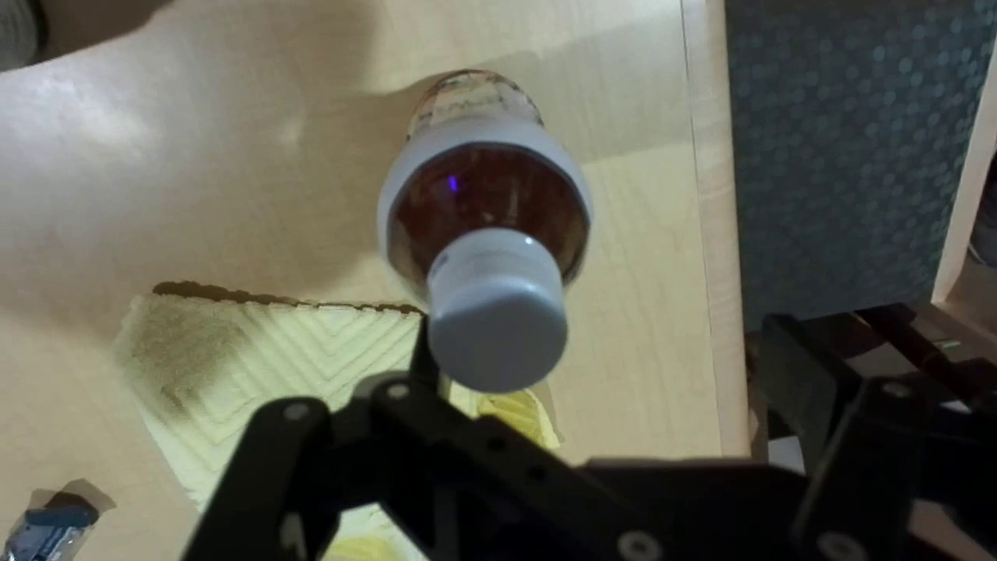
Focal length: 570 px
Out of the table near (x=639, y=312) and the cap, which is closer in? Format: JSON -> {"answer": "cap"}
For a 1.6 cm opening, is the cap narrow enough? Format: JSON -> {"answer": false}
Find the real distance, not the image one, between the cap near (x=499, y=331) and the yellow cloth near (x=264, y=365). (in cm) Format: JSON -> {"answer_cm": 25.0}
